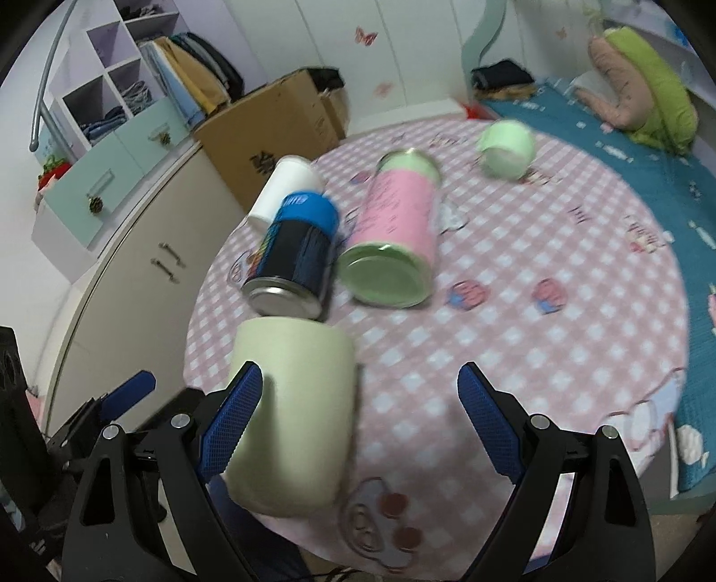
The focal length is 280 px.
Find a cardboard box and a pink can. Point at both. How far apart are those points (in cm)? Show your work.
Cardboard box: pixel (279, 120), depth ≈ 82.1 cm
Pink can: pixel (386, 263), depth ≈ 17.4 cm
Gap in the image plane ≈ 66.0 cm
Depth gap = 82.1 - 17.4 = 64.7 cm
Straight-line distance = sqrt(gap in the image plane^2 + depth gap^2) = sqrt(66.0^2 + 64.7^2) = 92.4 cm
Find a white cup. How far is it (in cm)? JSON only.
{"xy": [294, 174], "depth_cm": 29.5}
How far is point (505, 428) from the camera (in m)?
0.07
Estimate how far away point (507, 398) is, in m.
0.08
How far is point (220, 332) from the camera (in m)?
0.26
